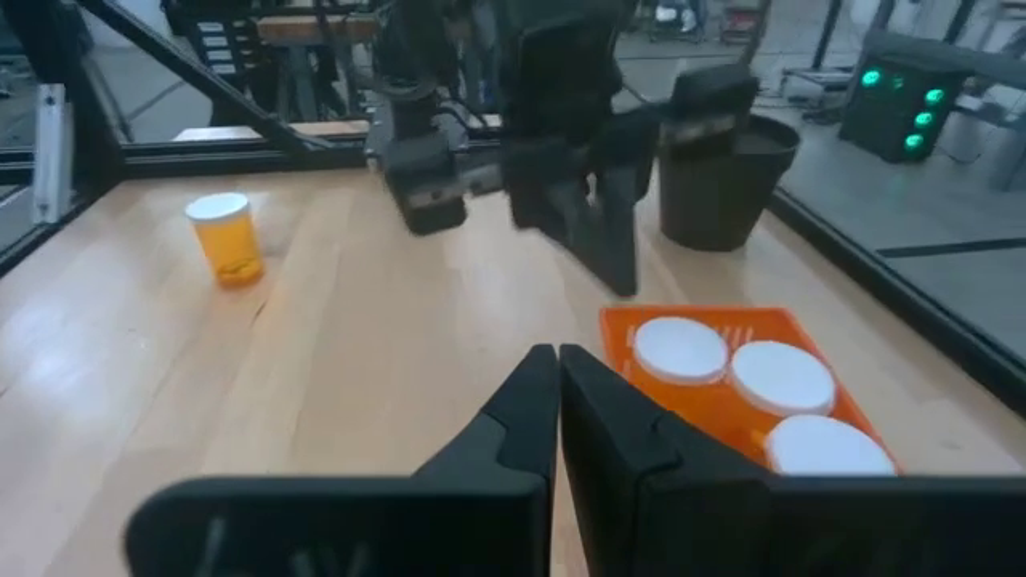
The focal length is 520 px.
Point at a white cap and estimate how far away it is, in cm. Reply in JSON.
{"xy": [818, 446], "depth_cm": 21.2}
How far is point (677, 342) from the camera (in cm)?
27.2
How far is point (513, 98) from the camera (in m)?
0.25
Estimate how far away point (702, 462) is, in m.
0.06
